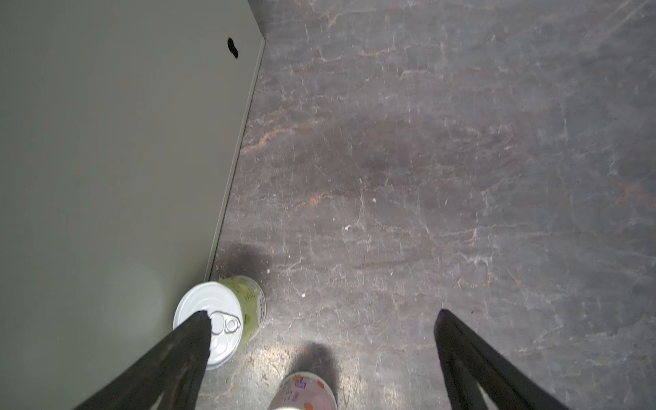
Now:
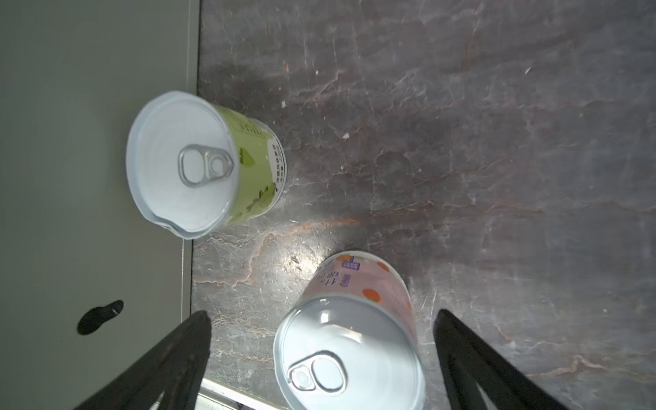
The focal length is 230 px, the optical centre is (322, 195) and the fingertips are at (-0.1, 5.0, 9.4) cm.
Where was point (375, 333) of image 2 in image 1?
out of view
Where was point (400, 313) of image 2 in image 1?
out of view
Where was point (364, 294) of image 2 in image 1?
[304, 406]
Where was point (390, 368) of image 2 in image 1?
out of view
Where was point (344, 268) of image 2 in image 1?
[296, 387]
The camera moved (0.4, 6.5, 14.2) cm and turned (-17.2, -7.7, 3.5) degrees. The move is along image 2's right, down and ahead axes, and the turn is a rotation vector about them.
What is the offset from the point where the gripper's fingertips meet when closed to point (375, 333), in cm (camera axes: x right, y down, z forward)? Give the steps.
In image 1: out of view, so can't triangulate
Depth by eye ≈ 10.6 cm
Right of the camera ≈ 2.4 cm
Down from the camera ≈ 5.9 cm
Offset = (right, down, depth) - fingertips = (2.4, 5.9, 10.6) - (-0.1, 5.0, 9.4) = (2.5, 0.9, 1.2) cm
Between the fingers? maybe
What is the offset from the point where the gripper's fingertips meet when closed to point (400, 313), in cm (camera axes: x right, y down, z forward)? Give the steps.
In image 1: out of view, so can't triangulate
Depth by eye ≈ 11.4 cm
Right of the camera ≈ 3.9 cm
Down from the camera ≈ 5.5 cm
Offset = (right, down, depth) - fingertips = (3.9, 5.5, 11.4) - (-0.1, 5.0, 9.4) = (4.0, 0.5, 2.0) cm
Between the fingers? no
